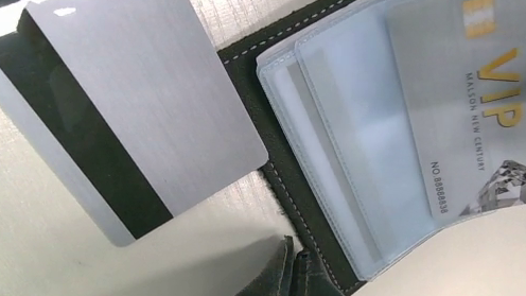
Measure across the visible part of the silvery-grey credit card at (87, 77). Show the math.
Physical span ≈ 5.4 cm
Edge pixels: (10, 118), (198, 20)
Apparent span = √((198 - 10)² + (118 - 20)²) = 212 px
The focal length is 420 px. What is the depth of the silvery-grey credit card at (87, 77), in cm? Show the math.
Distance from the camera = focal length · physical span / apparent span = 420 · 5.4 / 212 = 10.7 cm
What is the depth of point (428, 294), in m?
0.197
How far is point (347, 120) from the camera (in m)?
0.139
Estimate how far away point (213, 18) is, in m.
0.118
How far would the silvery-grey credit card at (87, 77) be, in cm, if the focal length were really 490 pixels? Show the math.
Distance from the camera = focal length · physical span / apparent span = 490 · 5.4 / 212 = 12.5 cm
